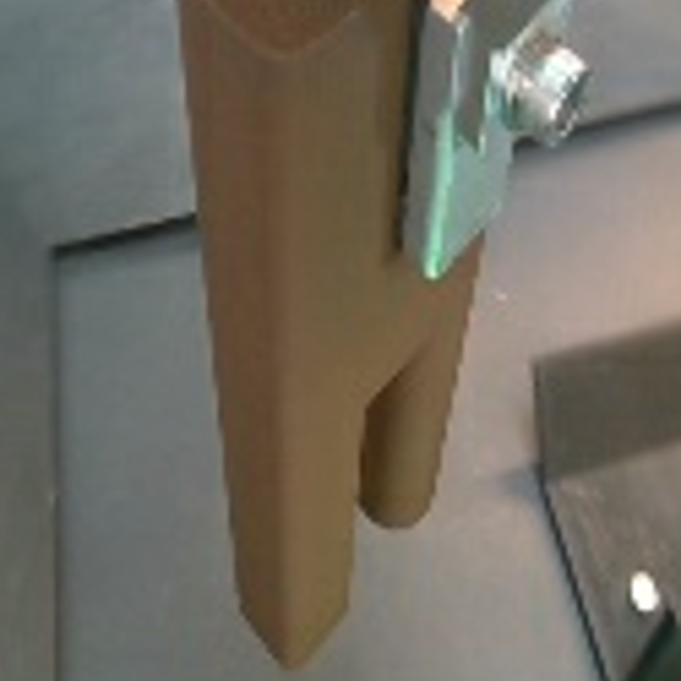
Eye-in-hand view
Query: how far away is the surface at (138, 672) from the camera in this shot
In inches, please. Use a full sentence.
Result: The camera is separated from the surface at (138, 672) by 13.2in.
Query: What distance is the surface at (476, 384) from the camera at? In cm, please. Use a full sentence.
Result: Measured from the camera, the surface at (476, 384) is 39.4cm away.
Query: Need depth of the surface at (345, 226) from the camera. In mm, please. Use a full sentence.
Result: The distance from the camera to the surface at (345, 226) is 148mm.
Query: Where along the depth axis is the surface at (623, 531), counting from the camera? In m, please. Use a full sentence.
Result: From where the picture was taken, the surface at (623, 531) is about 0.353m away.
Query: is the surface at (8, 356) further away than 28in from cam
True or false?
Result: false
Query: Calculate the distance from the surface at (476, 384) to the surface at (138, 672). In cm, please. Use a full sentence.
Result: The 3D distance between the surface at (476, 384) and the surface at (138, 672) comes to 17.5cm.
